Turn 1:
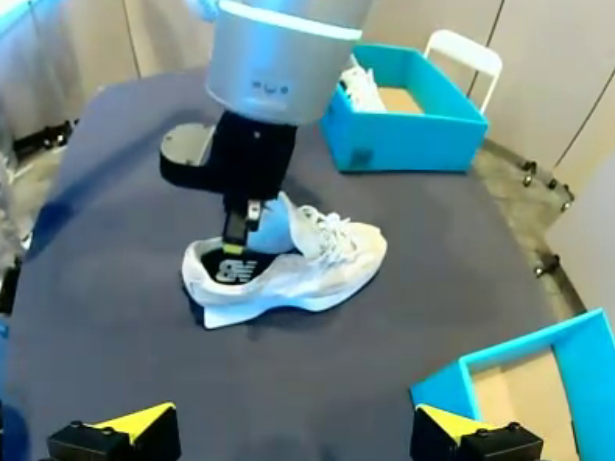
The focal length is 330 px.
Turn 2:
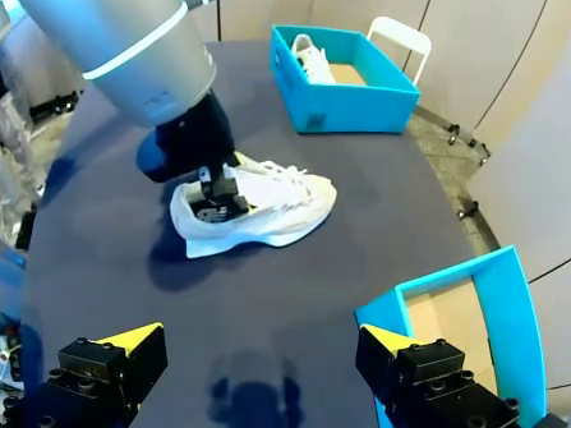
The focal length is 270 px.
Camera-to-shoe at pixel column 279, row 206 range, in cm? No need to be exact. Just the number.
41

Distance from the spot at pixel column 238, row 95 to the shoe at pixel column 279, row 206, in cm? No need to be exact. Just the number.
43

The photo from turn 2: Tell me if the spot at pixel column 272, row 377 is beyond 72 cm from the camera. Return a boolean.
false

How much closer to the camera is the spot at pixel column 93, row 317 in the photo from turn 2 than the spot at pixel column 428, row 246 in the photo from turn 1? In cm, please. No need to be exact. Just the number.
19

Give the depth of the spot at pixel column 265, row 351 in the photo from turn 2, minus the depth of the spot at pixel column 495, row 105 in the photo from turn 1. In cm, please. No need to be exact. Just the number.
-146

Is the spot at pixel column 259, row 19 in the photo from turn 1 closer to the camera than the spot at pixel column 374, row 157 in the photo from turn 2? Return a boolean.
true

